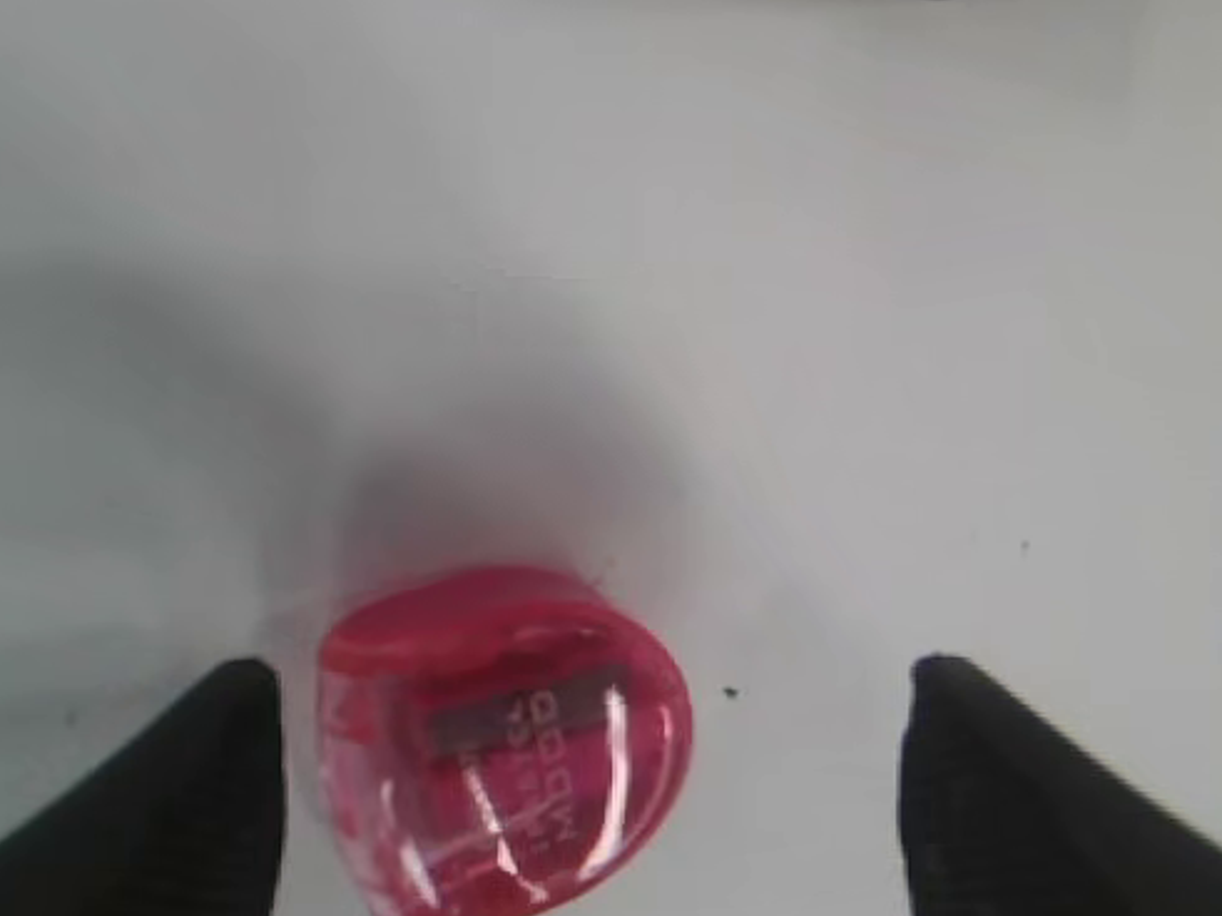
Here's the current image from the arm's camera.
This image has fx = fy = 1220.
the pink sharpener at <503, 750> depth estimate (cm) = 13
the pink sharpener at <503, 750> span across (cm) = 4
